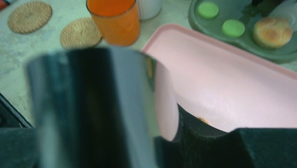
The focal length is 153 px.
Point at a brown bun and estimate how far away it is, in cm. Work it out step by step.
Pixel: (273, 32)
Opposite edges: (271, 48), (273, 16)
Apparent span = √((273 - 271)² + (48 - 16)²) = 32 px
True span ≈ 6.1 cm
Distance = focal length × true span / apparent span = 153 × 6.1 / 32 = 29.2 cm
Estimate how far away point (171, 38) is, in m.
0.323
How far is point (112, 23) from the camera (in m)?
0.255
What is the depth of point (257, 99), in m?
0.259
